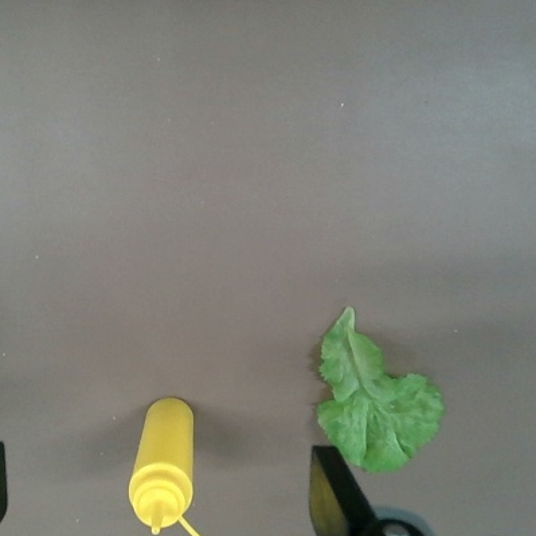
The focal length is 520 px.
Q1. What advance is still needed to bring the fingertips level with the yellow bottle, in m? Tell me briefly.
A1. I'd say 0.197 metres.

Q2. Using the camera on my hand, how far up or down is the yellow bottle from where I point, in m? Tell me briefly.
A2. 0.116 metres down relative to the gripper axis.

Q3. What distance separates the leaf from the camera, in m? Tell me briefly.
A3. 0.508 metres or so.

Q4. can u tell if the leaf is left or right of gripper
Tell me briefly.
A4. Easy: right.

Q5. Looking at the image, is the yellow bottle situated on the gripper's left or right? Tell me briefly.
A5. Looks like left.

